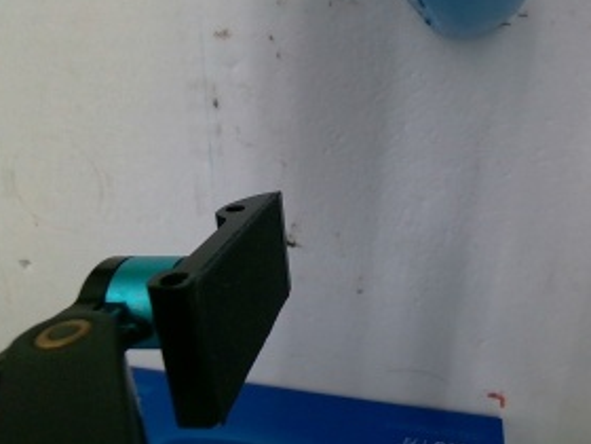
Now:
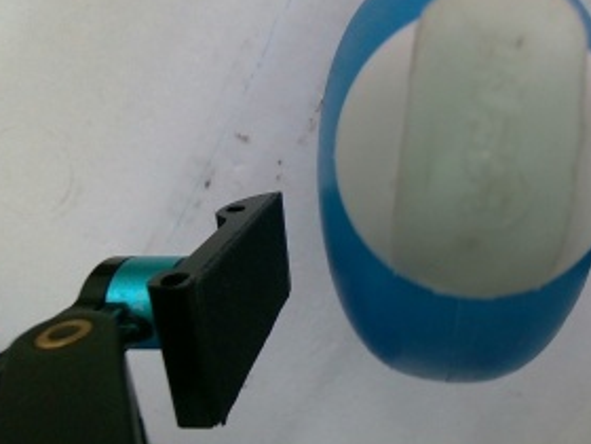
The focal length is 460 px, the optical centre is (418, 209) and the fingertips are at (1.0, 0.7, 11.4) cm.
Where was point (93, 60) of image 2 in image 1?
[45, 38]
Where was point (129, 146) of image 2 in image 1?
[126, 108]
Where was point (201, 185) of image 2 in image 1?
[211, 107]
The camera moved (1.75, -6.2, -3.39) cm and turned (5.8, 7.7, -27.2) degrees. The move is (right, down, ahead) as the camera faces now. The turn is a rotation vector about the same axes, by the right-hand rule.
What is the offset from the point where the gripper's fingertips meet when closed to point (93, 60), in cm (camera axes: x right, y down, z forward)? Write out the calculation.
In image 1: (45, 38)
Lens distortion: small
With the camera's turn undone = (45, 38) rotated by (-5.8, -7.7, 27.2) degrees = (79, -100)
Shift in y = -100 - 60 = -160 px
Pixels from centre = -100 - 209 = -309 px
Depth = (focal length * move down - pixels from centre * move ahead) / shift = (460 * (-6.2) - (-309) * (-3.39)) / (-160) = (-2852 - 1047.51) / (-160) = -3899.51 / (-160) = 24.4 cm
Right of the camera ≈ -17.4 cm
Down from the camera ≈ -8.0 cm
Offset = (right, down, depth) - fingertips = (-17.4, -8.0, 24.4) - (1.0, 0.7, 11.4) = (-18.4, -8.7, 13.0) cm
Between the fingers? no
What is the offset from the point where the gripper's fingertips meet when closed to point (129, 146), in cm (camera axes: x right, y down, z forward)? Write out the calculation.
In image 1: (126, 108)
Lens distortion: small
With the camera's turn undone = (126, 108) rotated by (-5.8, -7.7, 27.2) degrees = (120, 4)
Shift in y = 4 - 146 = -142 px
Pixels from centre = 4 - 209 = -205 px
Depth = (focal length * move down - pixels from centre * move ahead) / shift = (460 * (-6.2) - (-205) * (-3.39)) / (-142) = (-2852 - 694.95) / (-142) = -3546.95 / (-142) = 25.0 cm
Right of the camera ≈ -15.9 cm
Down from the camera ≈ -3.4 cm
Offset = (right, down, depth) - fingertips = (-15.9, -3.4, 25.0) - (1.0, 0.7, 11.4) = (-16.9, -4.1, 13.6) cm
Between the fingers? no
